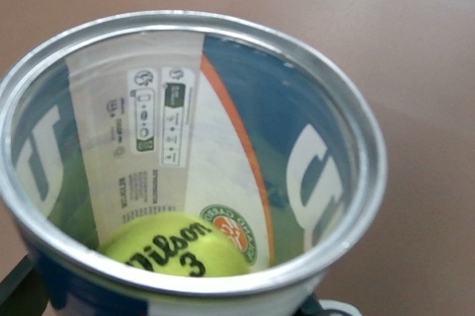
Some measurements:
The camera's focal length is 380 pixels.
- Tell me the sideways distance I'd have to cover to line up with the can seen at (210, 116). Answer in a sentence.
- With respect to the gripper tips, the lateral displacement of the can seen at (210, 116) is 0.021 m right.
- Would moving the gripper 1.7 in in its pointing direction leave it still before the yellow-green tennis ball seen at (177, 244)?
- Nope.
